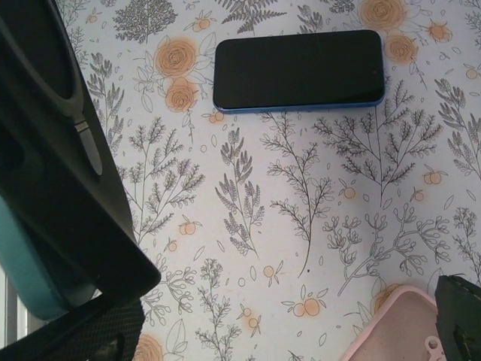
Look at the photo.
I need the gripper to get closer to the phone at 307,71. In the image, should it go down or up?

up

Toward which side edge of the image should the pink case at 400,336 be moved to line up with the gripper?

left

To close up the space between the gripper and the phone at 307,71, which way should the gripper move sideways?

right

Will the fingertips go beyond the phone at 307,71 if the gripper is pushed forward 340mm? (Y/N)

Y

Which way, up or down in the image, would the phone at 307,71 have to slide to end up at the pink case at 400,336?

down

